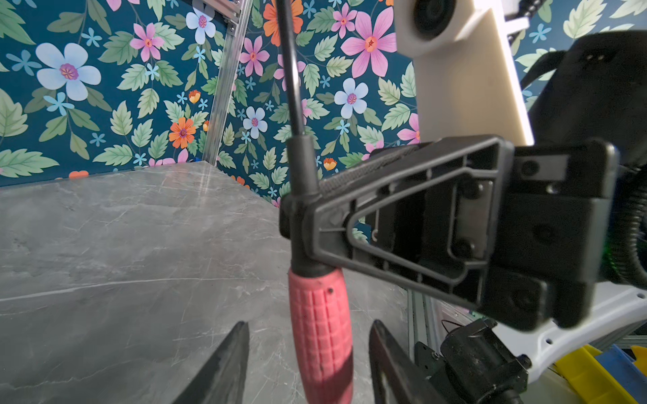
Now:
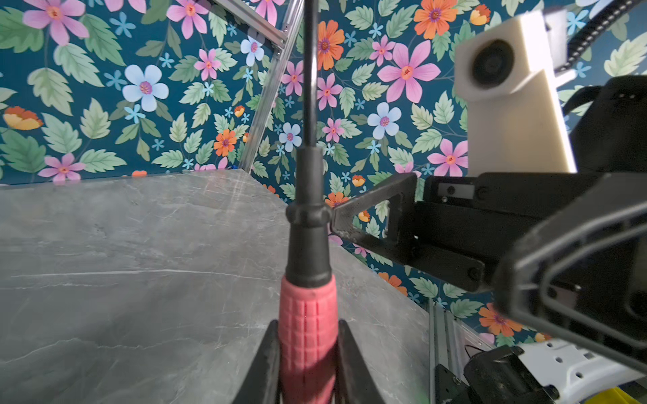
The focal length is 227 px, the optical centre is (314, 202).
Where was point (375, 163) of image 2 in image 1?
[346, 144]
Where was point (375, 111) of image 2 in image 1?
[341, 88]
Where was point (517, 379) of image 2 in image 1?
[491, 352]
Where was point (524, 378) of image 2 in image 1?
[497, 349]
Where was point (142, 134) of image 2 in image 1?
[74, 128]
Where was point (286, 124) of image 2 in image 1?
[249, 109]
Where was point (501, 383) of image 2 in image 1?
[477, 359]
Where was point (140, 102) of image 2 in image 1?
[64, 89]
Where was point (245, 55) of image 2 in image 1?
[192, 30]
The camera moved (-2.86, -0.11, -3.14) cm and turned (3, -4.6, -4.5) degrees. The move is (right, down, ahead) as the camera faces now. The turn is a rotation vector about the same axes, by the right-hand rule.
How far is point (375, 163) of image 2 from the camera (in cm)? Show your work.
Match in image 1: (346, 144)
Lens distortion: small
Without the rotation = (346, 144) rotated by (-3, 4.6, 4.5) degrees = (368, 159)
Disparity in x = 368 - 375 = -7 px, too small to triangulate
Depth ~ 61.3 cm
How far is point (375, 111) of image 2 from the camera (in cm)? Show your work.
Match in image 1: (341, 88)
Lens distortion: small, but non-square pixels can throw off triangulation
Depth ~ 58.7 cm
